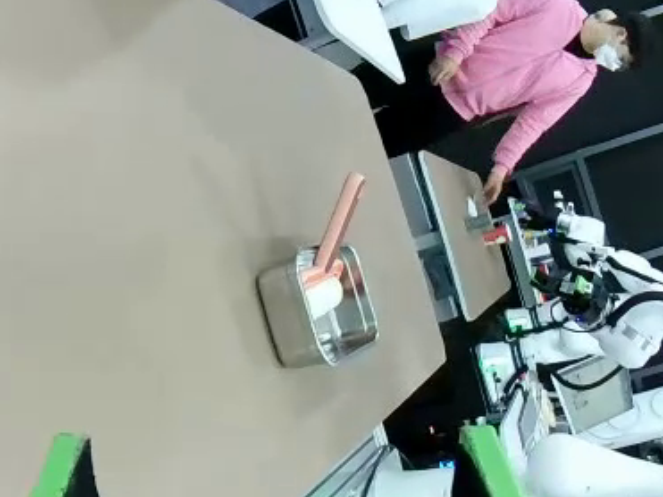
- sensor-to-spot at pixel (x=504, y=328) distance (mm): 2626
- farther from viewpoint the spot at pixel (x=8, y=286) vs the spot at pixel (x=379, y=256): spot at pixel (x=379, y=256)
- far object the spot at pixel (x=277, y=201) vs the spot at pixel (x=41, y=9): spot at pixel (x=277, y=201)
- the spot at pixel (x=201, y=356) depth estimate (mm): 539
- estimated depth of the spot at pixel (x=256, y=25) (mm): 872
